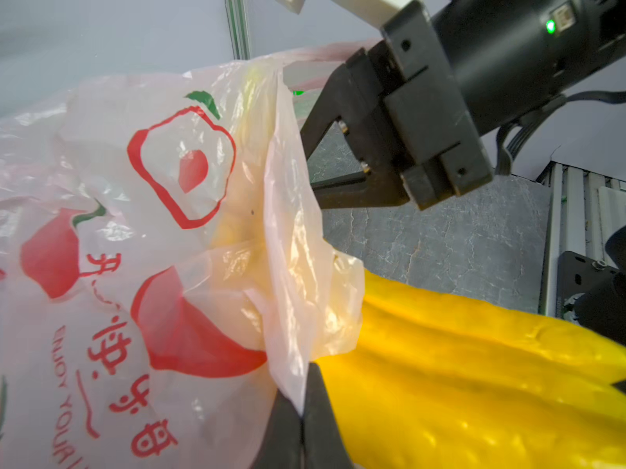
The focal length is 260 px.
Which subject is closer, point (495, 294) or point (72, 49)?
point (495, 294)

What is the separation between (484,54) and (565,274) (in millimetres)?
375

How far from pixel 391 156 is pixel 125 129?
0.15 meters

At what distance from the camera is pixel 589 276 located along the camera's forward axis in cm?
35.0

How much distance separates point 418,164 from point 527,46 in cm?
4.7

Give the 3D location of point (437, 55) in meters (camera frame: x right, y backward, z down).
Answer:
(0.040, -0.088, -0.054)

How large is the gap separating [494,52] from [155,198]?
0.546 feet

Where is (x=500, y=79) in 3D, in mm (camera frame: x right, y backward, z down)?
(65, -97, -51)

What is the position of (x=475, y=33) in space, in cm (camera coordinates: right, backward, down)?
(5.6, -9.6, -6.6)

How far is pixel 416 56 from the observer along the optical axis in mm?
89

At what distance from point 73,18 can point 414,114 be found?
59.6cm

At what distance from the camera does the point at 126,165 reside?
0.478ft

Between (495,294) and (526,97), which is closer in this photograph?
(526,97)

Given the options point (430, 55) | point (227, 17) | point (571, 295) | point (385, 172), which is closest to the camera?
point (430, 55)

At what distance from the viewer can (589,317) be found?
284 millimetres

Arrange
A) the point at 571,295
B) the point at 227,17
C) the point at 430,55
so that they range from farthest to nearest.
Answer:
the point at 227,17 > the point at 571,295 > the point at 430,55

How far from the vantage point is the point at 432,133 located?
9.5cm

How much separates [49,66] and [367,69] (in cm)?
57.4

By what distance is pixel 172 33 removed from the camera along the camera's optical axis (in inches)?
21.00

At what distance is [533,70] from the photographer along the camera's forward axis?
94mm

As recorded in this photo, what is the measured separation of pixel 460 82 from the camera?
3.89 inches

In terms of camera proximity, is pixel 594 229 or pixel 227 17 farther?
pixel 227 17

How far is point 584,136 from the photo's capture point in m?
0.48
